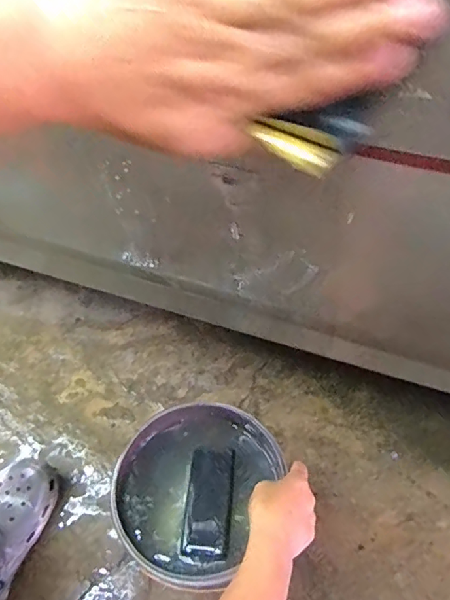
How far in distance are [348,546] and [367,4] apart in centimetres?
79.0

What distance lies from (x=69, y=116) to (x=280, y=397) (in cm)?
76.9

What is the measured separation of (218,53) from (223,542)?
0.564 metres

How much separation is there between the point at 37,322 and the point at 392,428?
2.540 ft

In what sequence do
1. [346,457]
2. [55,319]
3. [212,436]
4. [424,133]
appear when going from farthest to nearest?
[55,319] → [346,457] → [212,436] → [424,133]

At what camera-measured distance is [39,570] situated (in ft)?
2.599

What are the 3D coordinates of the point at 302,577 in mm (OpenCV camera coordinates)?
(124, 446, 766)

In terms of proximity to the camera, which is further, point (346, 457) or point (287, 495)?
point (346, 457)

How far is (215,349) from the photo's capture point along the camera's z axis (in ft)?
3.322

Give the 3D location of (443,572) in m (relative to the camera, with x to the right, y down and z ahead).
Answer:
(0.344, 0.429, 0.752)

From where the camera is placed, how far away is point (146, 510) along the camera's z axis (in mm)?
650

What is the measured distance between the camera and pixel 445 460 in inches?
33.45

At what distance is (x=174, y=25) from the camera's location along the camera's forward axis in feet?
0.786

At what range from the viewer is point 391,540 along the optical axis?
78.8 cm

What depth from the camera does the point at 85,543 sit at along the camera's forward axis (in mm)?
814

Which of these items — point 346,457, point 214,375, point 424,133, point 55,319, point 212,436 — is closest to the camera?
point 424,133

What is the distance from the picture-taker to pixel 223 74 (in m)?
0.251

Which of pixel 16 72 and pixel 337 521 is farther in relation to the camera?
pixel 337 521

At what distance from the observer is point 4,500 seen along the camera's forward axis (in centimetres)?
80.1

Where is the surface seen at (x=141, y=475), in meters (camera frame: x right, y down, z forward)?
(-0.116, 0.245, 0.673)

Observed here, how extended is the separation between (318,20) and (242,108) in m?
0.053

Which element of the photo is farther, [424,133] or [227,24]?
[424,133]

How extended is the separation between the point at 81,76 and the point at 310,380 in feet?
2.599
